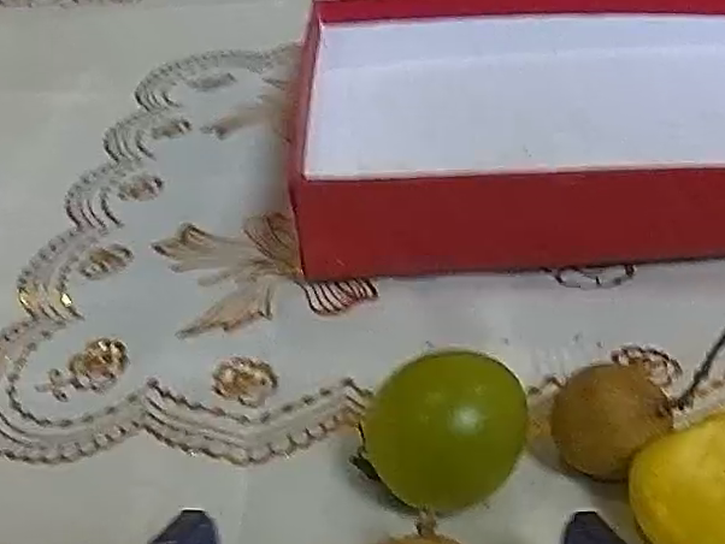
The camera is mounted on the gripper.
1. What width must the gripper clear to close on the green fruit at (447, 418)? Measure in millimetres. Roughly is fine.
Just about 32 millimetres.
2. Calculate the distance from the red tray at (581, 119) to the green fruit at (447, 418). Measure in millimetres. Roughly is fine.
I get 203 millimetres.
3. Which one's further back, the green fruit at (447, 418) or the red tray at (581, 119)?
It's the red tray.
